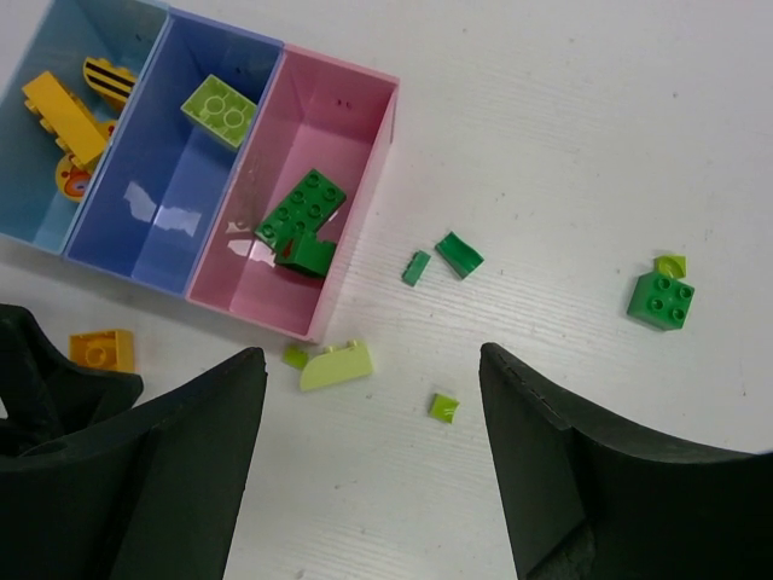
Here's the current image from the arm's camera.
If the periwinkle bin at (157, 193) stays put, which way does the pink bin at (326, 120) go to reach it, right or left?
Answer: Left.
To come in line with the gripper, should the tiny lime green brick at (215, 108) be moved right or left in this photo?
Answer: Right.
